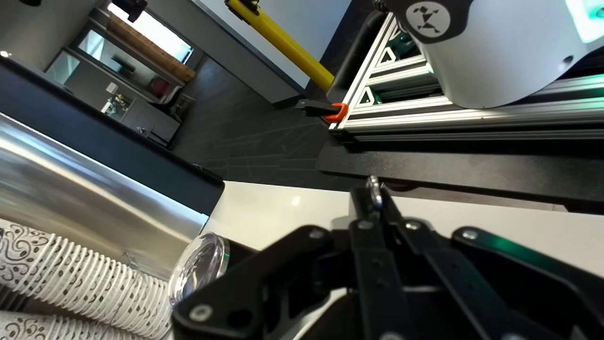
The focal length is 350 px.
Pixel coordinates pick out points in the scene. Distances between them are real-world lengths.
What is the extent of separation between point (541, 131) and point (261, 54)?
2.629 m

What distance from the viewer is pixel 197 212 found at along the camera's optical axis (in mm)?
725

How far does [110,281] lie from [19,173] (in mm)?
226

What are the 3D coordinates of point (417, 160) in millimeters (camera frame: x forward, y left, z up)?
(423, -137, 13)

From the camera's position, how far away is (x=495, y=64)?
0.296 metres

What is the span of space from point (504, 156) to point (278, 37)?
1.000 meters

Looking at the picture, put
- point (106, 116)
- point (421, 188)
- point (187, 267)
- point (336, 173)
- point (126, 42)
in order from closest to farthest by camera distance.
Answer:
point (187, 267)
point (421, 188)
point (336, 173)
point (106, 116)
point (126, 42)

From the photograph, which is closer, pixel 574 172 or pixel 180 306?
pixel 180 306

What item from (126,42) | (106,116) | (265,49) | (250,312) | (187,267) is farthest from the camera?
(126,42)

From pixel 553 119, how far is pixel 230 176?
338.1cm

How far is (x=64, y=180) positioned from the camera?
58.8 centimetres

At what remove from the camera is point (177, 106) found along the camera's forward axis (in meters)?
6.891

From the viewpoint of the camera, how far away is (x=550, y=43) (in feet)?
0.918

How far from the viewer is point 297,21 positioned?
289.8 centimetres

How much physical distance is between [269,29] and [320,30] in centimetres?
205.6

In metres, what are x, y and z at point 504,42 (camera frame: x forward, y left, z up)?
(0.280, -0.161, 0.104)

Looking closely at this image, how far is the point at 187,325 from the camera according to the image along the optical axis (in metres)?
0.080

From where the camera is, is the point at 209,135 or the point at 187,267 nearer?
the point at 187,267

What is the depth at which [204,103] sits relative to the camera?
255.01 inches

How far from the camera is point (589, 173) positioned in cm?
27.7

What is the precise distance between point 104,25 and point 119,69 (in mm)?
722

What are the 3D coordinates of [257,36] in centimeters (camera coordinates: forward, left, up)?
(268.9, 36.4, 105.0)

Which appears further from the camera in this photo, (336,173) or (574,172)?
(336,173)
